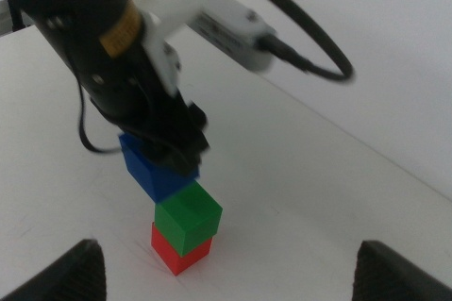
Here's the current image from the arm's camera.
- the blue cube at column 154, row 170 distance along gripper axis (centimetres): 21.0
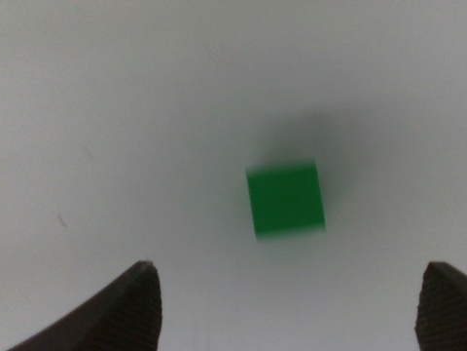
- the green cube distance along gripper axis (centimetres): 17.3
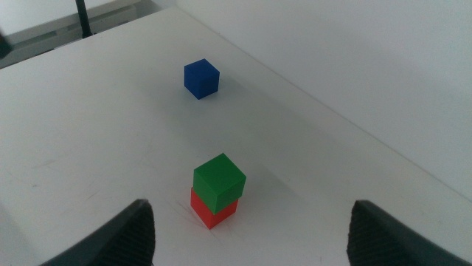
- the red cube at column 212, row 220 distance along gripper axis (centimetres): 29.5
